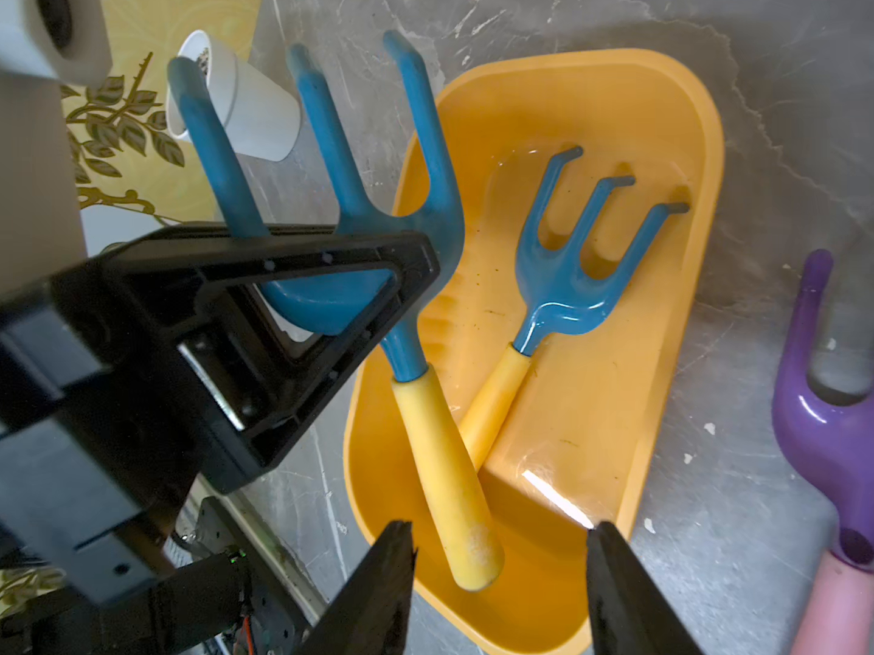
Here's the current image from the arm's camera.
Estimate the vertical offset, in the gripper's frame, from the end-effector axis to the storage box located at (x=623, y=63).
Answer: The up/down offset of the storage box located at (x=623, y=63) from the tool axis, in the gripper's frame, is 9.7 cm up.
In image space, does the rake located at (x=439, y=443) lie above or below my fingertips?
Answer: The rake located at (x=439, y=443) appears above the fingertips in the photo.
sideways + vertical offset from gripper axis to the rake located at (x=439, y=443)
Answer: The alignment correction needed for the rake located at (x=439, y=443) in the gripper frame is 2.0 cm to the left and 2.1 cm down.
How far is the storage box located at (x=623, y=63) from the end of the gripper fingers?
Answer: Distance from the fingertips to the storage box located at (x=623, y=63): 17.0 cm.
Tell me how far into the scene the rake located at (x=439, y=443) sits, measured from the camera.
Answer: The camera is separated from the rake located at (x=439, y=443) by 15.2 cm.
